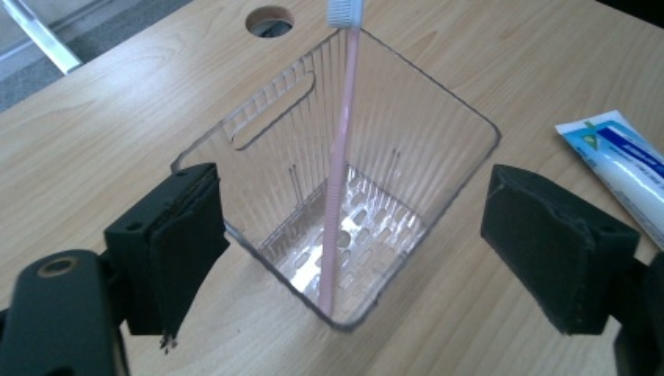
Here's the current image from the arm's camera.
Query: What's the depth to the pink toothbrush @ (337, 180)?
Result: about 17.3cm
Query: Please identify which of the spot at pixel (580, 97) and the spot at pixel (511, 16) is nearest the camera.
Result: the spot at pixel (580, 97)
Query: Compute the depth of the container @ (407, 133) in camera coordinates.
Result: about 19.0cm
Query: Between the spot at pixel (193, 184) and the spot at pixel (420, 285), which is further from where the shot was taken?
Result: the spot at pixel (420, 285)
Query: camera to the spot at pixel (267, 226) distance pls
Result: about 22.1cm
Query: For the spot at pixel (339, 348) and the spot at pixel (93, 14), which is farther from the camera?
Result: the spot at pixel (93, 14)
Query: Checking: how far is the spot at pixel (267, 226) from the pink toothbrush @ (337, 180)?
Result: about 7.2cm
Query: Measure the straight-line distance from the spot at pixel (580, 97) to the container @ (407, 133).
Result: about 20.7cm
